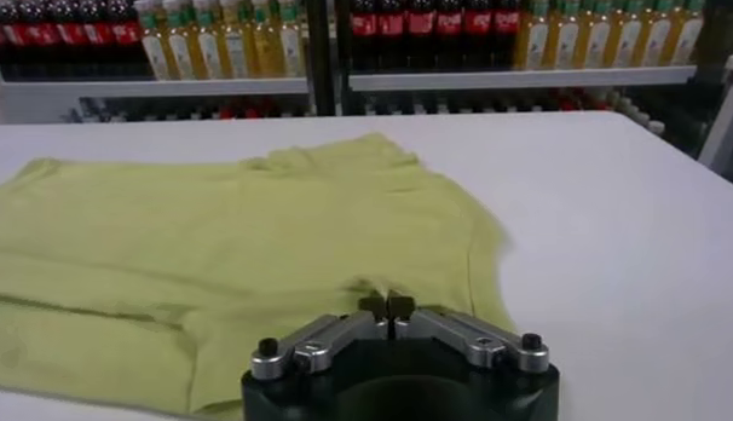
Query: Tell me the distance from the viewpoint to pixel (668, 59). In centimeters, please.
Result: About 100.3 centimeters.
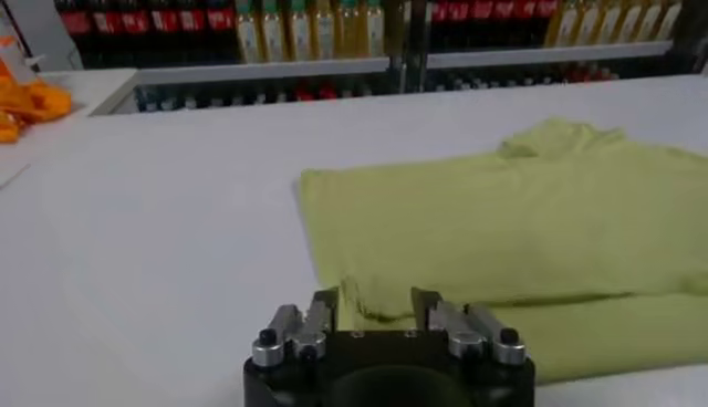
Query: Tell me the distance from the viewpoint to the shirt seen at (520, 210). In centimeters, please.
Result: About 39.0 centimeters.
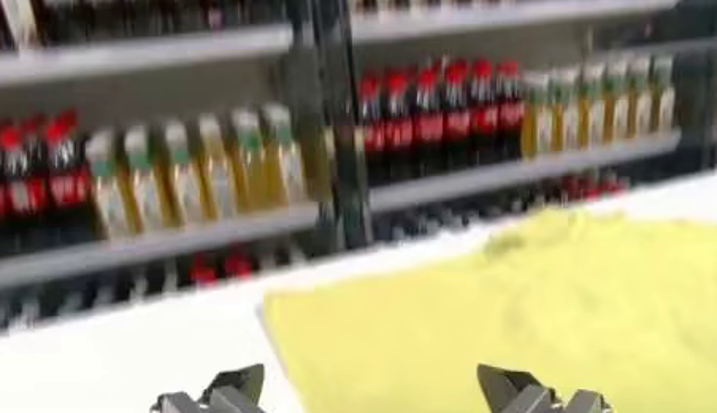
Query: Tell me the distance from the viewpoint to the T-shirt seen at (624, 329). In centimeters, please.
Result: About 36.2 centimeters.
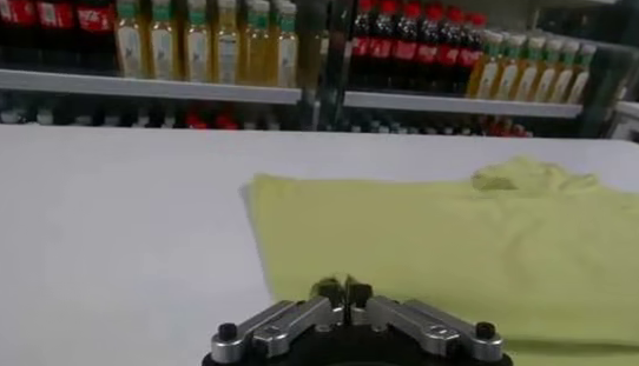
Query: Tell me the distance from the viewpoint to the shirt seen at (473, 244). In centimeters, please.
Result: About 34.7 centimeters.
